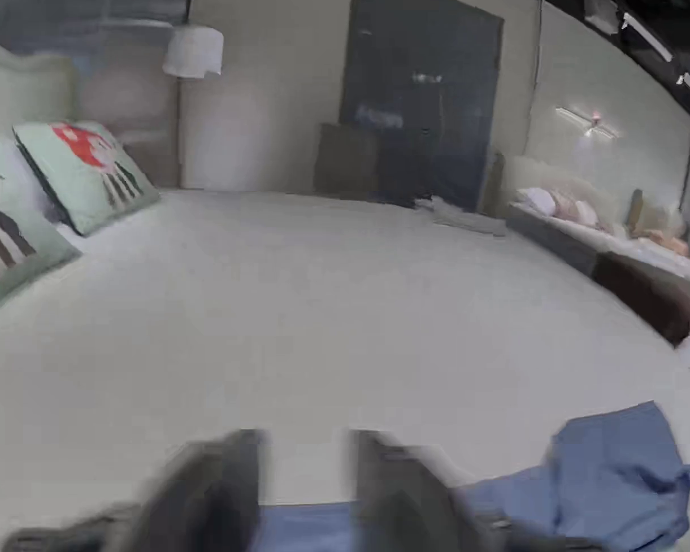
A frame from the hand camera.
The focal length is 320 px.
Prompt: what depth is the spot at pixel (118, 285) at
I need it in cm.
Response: 45.1 centimetres

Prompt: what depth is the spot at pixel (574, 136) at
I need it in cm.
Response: 277.8 centimetres

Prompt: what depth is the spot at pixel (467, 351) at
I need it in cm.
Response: 42.3 centimetres

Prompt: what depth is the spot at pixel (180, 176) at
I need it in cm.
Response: 247.6 centimetres

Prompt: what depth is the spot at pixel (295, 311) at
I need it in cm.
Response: 46.0 centimetres

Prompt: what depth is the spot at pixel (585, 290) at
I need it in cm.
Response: 77.5 centimetres

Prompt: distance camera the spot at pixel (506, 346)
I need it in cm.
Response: 44.7 centimetres

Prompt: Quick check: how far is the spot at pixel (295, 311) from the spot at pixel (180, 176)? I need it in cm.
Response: 259.6 centimetres

